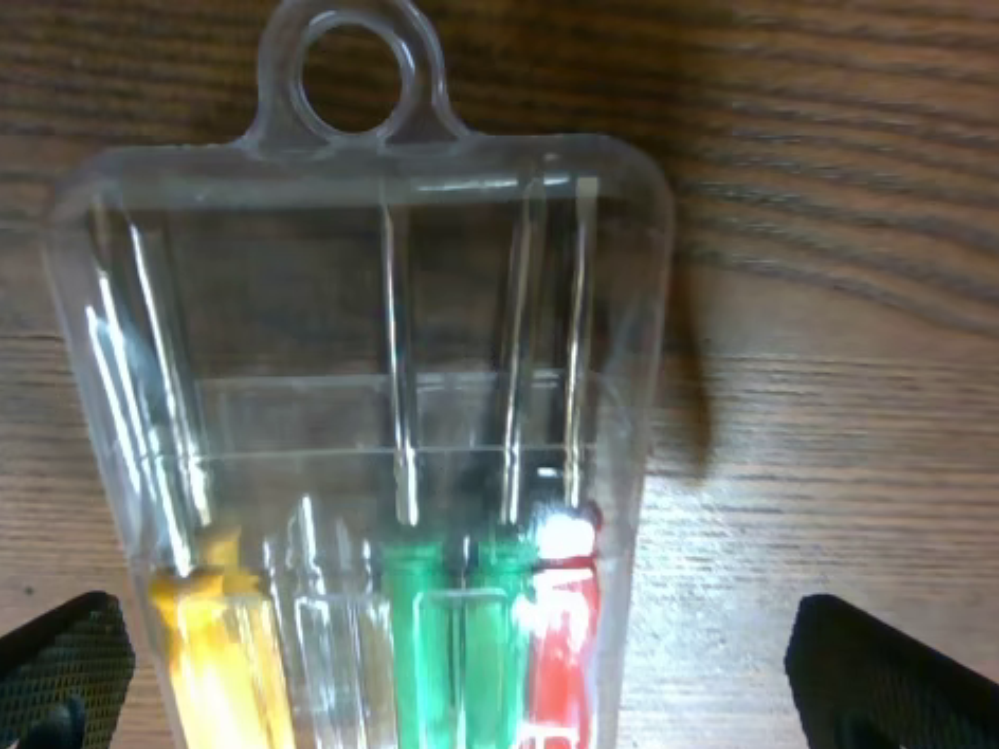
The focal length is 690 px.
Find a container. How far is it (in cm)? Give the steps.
Pixel: (360, 305)
Edge pixels: (79, 380), (652, 380)
Size in pixels = 652 - 79 = 573 px
Real size ≈ 8.6 cm
Distance = focal length * real size / size in pixels = 690 * 8.6 / 573 = 10.4 cm
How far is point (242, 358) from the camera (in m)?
0.102
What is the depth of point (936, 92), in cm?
9.0
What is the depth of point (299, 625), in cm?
10.4
